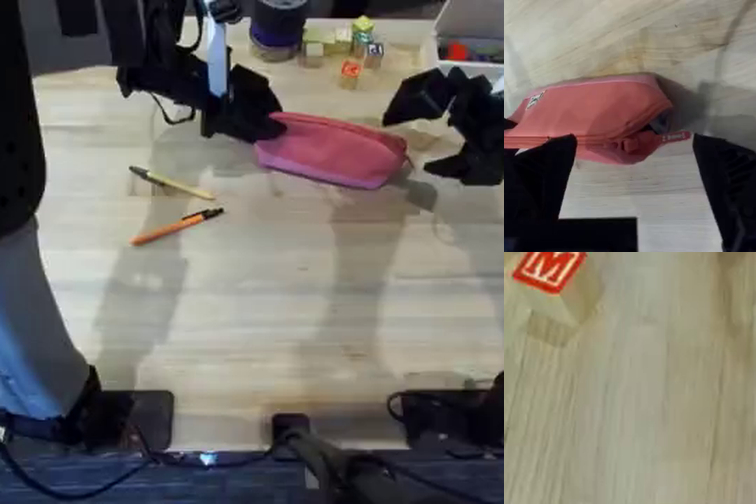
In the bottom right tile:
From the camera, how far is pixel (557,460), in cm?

Pixel (557,460) sits about 30.3 centimeters away.

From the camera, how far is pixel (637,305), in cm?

Pixel (637,305) sits about 33.6 centimeters away.

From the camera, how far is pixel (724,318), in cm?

Pixel (724,318) sits about 31.8 centimeters away.

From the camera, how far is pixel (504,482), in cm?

Pixel (504,482) sits about 30.4 centimeters away.

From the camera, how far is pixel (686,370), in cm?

Pixel (686,370) sits about 30.8 centimeters away.

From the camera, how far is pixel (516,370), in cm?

Pixel (516,370) sits about 33.4 centimeters away.

